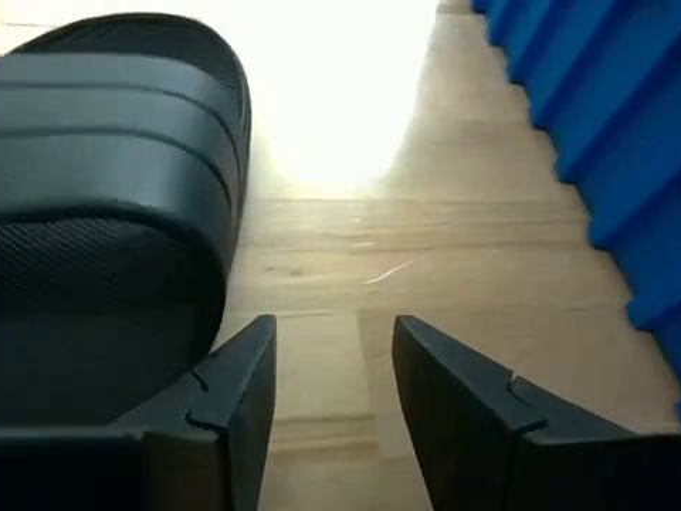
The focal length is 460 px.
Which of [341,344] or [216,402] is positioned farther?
[341,344]

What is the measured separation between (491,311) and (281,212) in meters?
0.078

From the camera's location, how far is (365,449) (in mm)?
121

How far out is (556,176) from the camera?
0.194 metres

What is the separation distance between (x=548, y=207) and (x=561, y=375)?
0.227ft

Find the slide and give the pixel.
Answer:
(30, 242)

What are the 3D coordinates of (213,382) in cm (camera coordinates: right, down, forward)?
(-2.0, 2.0, 6.9)

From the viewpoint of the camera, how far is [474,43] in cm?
24.7

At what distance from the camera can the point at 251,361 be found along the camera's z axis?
0.078 meters

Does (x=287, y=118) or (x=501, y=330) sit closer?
(x=501, y=330)

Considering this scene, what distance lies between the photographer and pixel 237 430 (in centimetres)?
6.4

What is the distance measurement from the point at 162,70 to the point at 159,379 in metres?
0.081

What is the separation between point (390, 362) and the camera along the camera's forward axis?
0.448ft

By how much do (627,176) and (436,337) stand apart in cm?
11.2

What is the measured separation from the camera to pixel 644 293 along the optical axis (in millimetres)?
152

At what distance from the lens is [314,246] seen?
0.156 meters

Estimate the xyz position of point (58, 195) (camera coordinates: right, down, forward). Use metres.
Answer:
(-0.057, -0.012, 0.088)

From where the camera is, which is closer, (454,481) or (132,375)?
(454,481)
